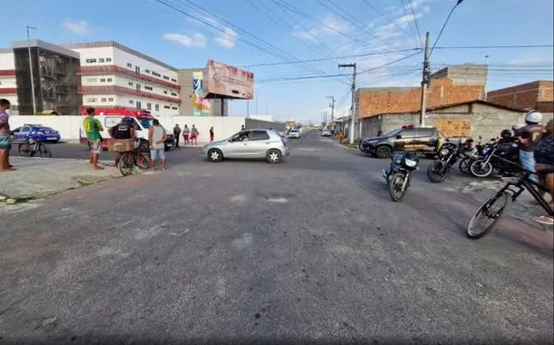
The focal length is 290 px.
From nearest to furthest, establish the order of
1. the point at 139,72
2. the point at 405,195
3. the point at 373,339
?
1. the point at 373,339
2. the point at 405,195
3. the point at 139,72

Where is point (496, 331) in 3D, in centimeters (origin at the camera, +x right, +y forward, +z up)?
(166, 219, -121)

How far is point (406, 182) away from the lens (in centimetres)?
625

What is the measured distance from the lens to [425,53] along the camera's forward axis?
18109mm

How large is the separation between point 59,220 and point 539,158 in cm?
788

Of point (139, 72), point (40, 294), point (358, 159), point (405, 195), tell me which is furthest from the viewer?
point (139, 72)

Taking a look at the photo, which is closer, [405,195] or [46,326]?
[46,326]

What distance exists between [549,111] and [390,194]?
15.0 feet

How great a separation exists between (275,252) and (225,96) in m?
29.4

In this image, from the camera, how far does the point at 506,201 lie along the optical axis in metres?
3.74

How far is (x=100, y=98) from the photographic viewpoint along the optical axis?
44656 mm

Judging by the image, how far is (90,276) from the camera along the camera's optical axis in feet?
9.60

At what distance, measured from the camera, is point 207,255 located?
3424 millimetres

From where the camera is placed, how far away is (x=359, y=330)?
2.19 metres

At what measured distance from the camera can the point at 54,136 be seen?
79.2 feet

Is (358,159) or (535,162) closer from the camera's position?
(535,162)

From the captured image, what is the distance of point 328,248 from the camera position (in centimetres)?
367

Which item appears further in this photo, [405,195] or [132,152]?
[132,152]

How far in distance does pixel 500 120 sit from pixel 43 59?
56.2 meters

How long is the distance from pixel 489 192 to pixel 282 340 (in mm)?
6825

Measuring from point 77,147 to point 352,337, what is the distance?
23.6 metres

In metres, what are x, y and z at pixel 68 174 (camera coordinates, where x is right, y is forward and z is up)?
(-5.62, 7.79, -0.06)

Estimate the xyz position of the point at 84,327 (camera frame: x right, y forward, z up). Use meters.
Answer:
(-1.47, 2.21, -1.18)
